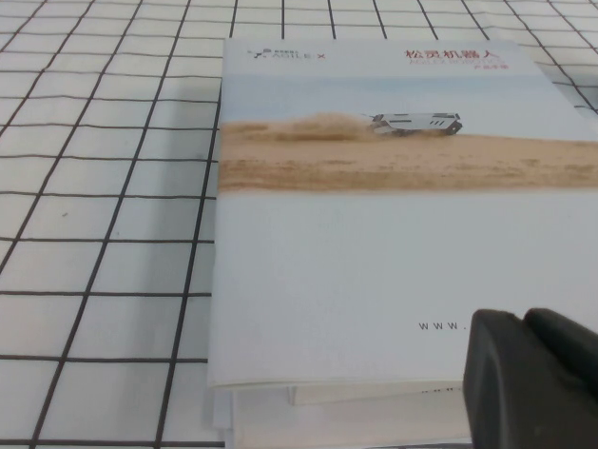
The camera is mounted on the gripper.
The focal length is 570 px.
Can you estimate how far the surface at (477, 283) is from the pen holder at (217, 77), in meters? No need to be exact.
pen holder not visible
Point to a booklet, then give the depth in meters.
(376, 280), 0.23 metres
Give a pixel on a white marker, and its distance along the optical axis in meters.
no white marker in this image
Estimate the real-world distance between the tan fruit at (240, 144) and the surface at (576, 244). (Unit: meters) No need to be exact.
tan fruit not visible
